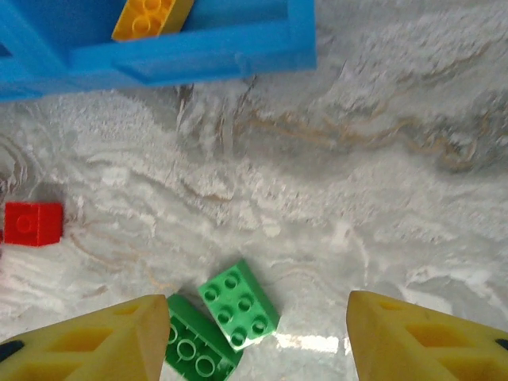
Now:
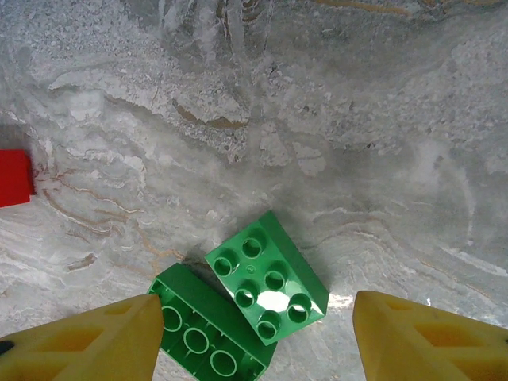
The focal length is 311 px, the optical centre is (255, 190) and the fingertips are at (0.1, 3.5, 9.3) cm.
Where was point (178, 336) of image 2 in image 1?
[172, 347]
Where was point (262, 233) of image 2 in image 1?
[237, 273]
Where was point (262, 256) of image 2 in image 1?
[236, 289]
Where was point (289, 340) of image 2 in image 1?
[251, 352]
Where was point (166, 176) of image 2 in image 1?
[171, 230]
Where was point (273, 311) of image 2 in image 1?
[242, 327]
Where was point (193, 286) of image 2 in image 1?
[186, 310]
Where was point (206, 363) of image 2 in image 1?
[192, 367]
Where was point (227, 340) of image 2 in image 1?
[209, 349]
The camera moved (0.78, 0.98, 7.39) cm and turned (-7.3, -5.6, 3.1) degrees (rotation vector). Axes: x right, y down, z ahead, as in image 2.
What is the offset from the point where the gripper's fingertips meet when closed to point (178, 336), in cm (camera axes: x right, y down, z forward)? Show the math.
Same point in image 1: (172, 347)
Lens distortion: small
Corrected for the turn = (172, 347) rotated by (7.3, 5.6, -3.1) degrees = (214, 301)
Shift in x = 214 − 178 = 36 px
Pixels from centre = 214 − 255 = -41 px
Depth = (focal length × move right − pixels from centre × move ahead) / shift = (311 × 0.78 − (-41) × 7.39) / 36 = (242.58 − (-302.99)) / 36 = 545.57 / 36 = 15.2 cm
Right of the camera = (x − centre x) × depth / focal length = (178 − 255) × 15.2 / 311 = -3.8 cm
Down from the camera = (y − centre y) × depth / focal length = (336 − 190) × 15.2 / 311 = 7.1 cm
From the fingertips = (right, down, depth) − fingertips = (-3.8, 7.1, 15.2) − (0.1, 3.5, 9.3) = (-3.9, 3.6, 5.9) cm
Between the fingers? no
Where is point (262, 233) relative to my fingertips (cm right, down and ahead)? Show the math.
Same point in image 1: (237, 273)
Lens distortion: small
Corrected for the turn = (237, 273) rotated by (7.3, 5.6, -3.1) degrees = (271, 232)
Shift in x = 271 − 262 = 9 px, too small to triangulate
Depth ≈ 12.8 cm
Right of the camera = (x − centre x) × depth / focal length = (262 − 255) × 12.8 / 311 = 0.3 cm
Down from the camera = (y − centre y) × depth / focal length = (233 − 190) × 12.8 / 311 = 1.8 cm
From the fingertips = (right, down, depth) − fingertips = (0.3, 1.8, 12.8) − (0.1, 3.5, 9.3) = (0.2, -1.7, 3.5) cm
Between the fingers? no
